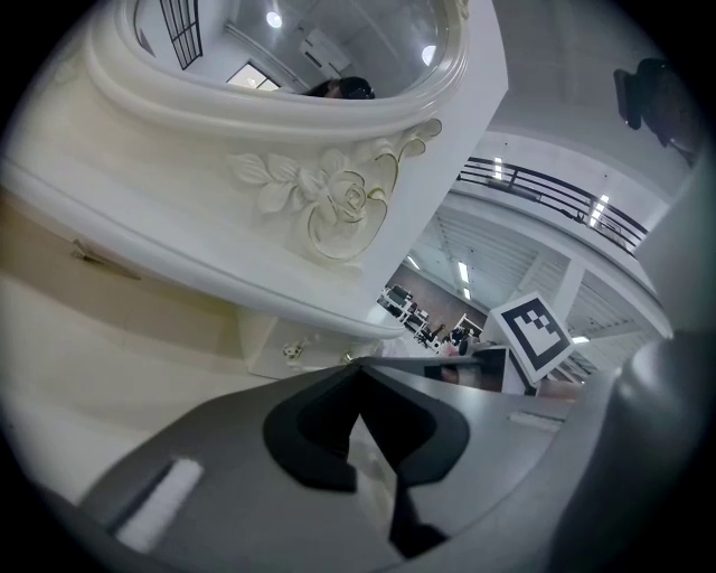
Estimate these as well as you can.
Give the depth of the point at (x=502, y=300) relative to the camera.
370.1 cm

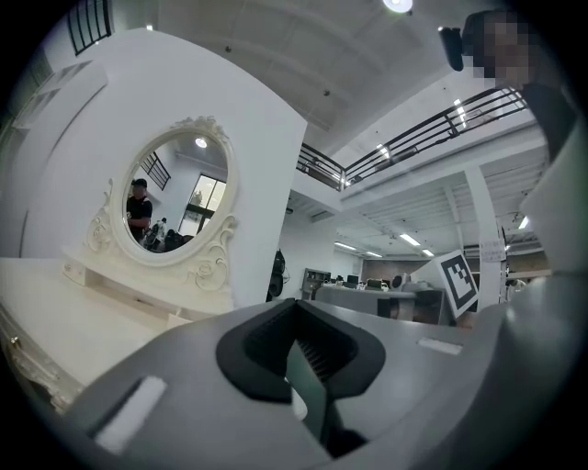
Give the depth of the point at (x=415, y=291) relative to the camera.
10.5 cm

